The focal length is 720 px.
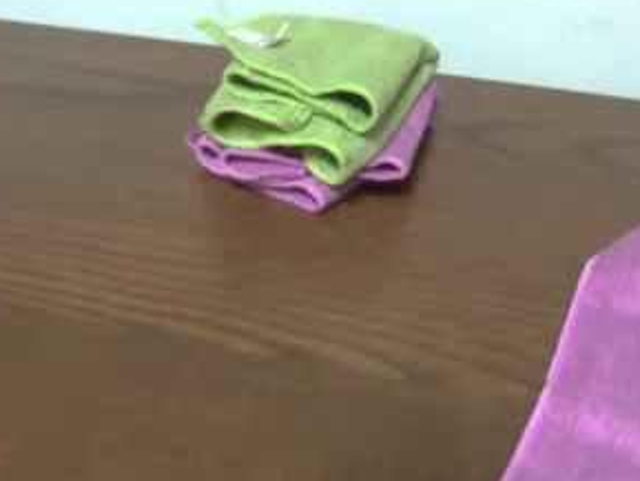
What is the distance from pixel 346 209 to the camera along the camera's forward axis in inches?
17.33

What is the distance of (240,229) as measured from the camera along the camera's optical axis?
42.2cm

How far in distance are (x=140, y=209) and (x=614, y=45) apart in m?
0.406

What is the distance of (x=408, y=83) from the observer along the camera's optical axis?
0.469 m

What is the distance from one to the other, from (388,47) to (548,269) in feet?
0.588

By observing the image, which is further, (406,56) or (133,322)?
(406,56)

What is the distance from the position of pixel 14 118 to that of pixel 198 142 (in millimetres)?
163

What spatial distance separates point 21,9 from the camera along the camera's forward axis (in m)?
0.723

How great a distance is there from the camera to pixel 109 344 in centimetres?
34.4

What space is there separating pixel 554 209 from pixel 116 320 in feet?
0.873

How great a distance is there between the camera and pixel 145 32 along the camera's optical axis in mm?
700

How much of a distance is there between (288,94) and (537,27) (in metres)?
0.280

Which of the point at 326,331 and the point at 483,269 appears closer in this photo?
the point at 326,331

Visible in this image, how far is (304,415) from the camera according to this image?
30.8cm

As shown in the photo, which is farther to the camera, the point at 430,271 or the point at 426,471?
the point at 430,271

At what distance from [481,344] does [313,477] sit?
0.112 metres

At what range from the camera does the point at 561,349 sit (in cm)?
33.7

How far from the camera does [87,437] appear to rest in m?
0.299

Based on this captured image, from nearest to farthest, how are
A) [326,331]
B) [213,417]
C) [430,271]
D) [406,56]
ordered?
[213,417] < [326,331] < [430,271] < [406,56]

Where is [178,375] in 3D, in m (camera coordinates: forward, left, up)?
(0.327, 0.064, -0.062)

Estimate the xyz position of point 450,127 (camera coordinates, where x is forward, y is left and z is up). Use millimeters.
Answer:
(531, -96, 82)

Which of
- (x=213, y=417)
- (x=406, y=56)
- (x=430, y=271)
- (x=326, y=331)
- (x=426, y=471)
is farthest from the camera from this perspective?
(x=406, y=56)

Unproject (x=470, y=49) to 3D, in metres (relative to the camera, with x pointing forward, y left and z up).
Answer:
(0.625, -0.130, 0.163)
